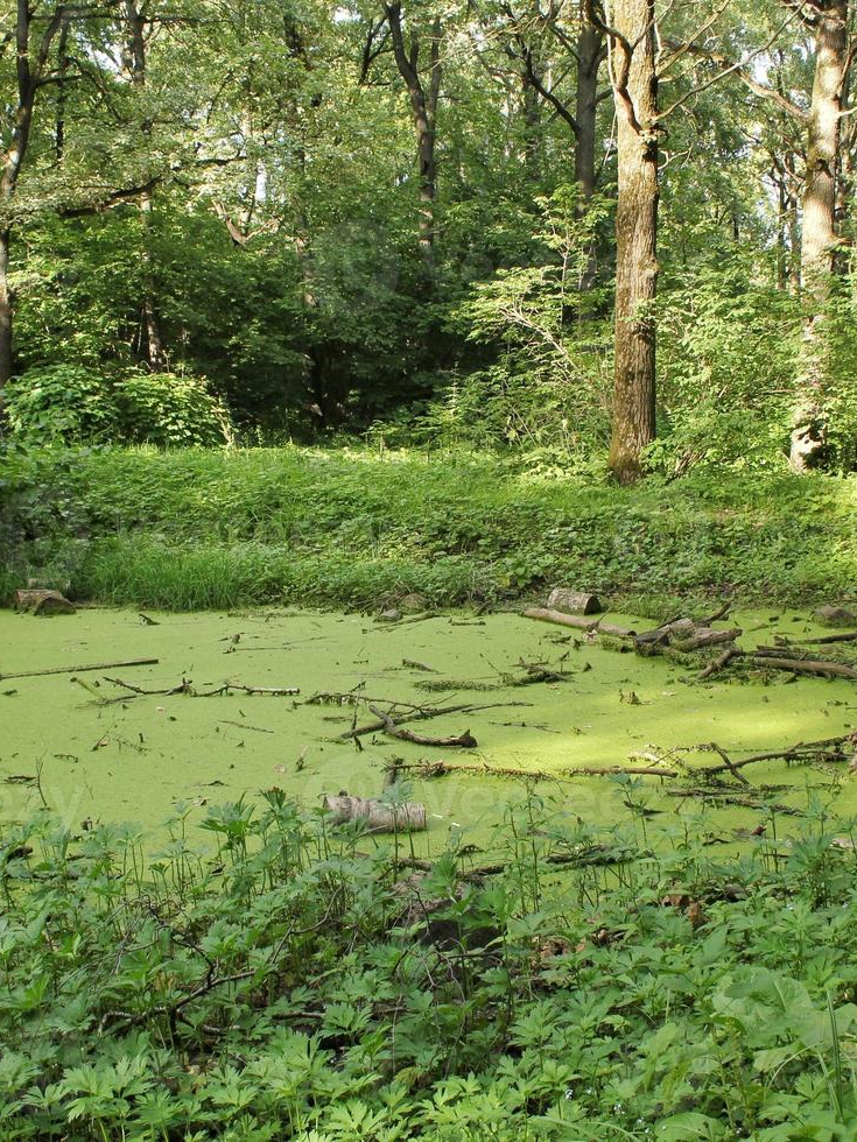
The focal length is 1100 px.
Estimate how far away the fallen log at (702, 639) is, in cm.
477.3
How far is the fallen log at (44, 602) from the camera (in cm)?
608.6
